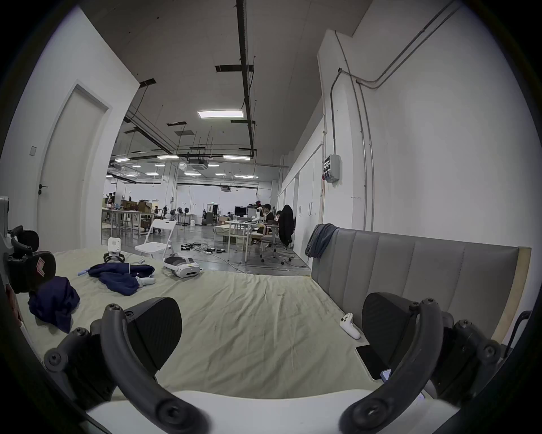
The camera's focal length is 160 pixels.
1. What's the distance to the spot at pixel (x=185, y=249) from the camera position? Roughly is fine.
about 3.4 m
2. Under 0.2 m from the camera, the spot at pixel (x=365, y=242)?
no
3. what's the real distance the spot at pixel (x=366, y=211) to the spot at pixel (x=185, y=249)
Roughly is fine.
about 3.7 m
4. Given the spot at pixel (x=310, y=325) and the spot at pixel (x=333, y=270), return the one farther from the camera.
the spot at pixel (x=333, y=270)
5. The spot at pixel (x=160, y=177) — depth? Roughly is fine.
about 5.7 m
